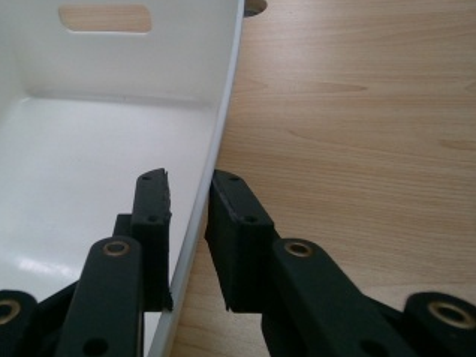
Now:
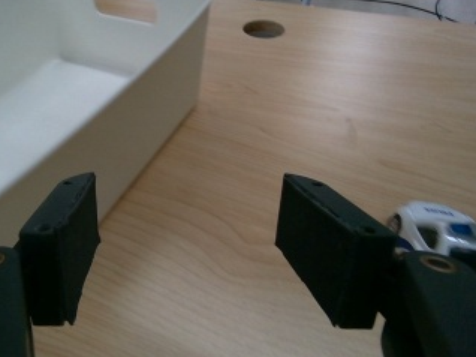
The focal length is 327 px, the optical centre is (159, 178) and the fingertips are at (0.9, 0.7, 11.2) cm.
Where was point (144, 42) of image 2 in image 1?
[139, 57]
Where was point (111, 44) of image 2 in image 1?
[92, 66]
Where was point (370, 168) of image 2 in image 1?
[435, 155]
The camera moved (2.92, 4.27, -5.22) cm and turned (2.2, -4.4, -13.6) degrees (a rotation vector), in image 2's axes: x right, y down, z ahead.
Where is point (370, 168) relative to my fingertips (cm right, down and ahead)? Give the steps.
Same point in image 1: (435, 155)
Lens distortion: small
Without the rotation = (435, 155) rotated by (-2.2, 4.4, 13.6) degrees = (477, 240)
Shift in x = 477 - 370 = 107 px
Pixels from centre = 477 - 159 = 318 px
Depth = (focal length × move right - pixels from centre × move ahead) / shift = (327 × 2.92 - 318 × (-5.22)) / 107 = (954.84 - (-1659.96)) / 107 = 2614.8 / 107 = 24.4 cm
Right of the camera ≈ 15.9 cm
Down from the camera ≈ -0.7 cm
Offset = (right, down, depth) - fingertips = (15.9, -0.7, 24.4) - (0.9, 0.7, 11.2) = (15.0, -1.4, 13.2) cm
Between the fingers? no
